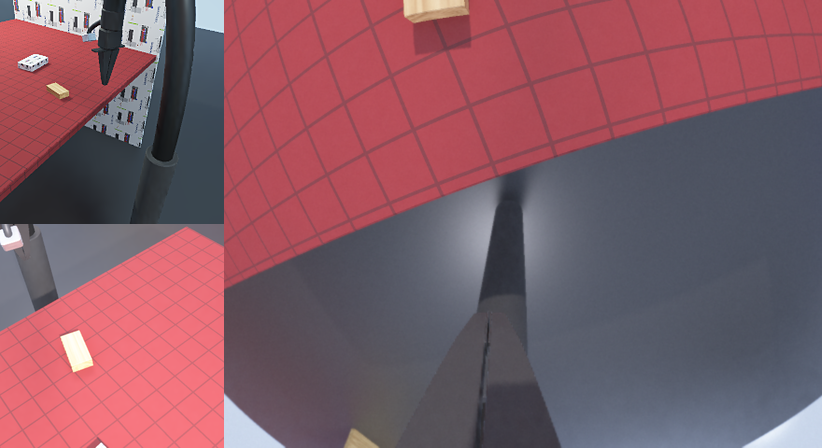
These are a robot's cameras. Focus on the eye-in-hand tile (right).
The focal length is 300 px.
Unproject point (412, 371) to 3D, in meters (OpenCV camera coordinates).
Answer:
(-0.550, 0.751, 1.294)

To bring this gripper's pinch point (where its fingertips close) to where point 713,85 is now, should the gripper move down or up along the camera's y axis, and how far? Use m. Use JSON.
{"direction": "up", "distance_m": 0.158}

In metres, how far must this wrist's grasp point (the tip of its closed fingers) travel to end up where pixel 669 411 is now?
2.129

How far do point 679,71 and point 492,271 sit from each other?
0.471 m

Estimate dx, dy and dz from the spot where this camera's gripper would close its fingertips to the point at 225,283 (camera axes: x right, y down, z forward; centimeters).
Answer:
(-42.6, 4.7, 13.6)

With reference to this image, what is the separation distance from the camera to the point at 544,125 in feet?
0.680

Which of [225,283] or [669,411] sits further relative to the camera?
[669,411]

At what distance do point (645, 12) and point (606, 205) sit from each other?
0.804m

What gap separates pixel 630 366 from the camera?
1296 millimetres

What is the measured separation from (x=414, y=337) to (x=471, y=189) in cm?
74.9

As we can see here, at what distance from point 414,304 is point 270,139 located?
101.8cm

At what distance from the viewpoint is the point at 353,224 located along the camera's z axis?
0.236 meters

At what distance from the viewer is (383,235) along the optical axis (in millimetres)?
978

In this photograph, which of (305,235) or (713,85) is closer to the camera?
(713,85)

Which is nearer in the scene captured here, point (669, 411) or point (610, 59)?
point (610, 59)

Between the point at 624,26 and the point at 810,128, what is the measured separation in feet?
4.522

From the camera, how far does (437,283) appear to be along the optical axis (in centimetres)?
106.3

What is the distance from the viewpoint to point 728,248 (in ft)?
3.385

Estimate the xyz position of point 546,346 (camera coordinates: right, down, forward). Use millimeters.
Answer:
(105, 529, 1208)

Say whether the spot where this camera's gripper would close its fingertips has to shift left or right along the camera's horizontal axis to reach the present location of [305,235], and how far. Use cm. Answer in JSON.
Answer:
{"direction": "left", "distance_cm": 20.2}

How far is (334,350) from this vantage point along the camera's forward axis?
125.8 cm

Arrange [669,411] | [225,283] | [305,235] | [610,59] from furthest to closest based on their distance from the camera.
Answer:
[669,411] > [225,283] > [305,235] > [610,59]

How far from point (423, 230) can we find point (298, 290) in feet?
2.579

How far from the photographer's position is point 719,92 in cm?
19.4

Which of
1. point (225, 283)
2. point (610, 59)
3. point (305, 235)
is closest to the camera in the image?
point (610, 59)

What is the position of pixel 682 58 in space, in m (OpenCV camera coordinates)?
(0.129, -0.129, 0.184)

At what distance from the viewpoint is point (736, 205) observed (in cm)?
95.4
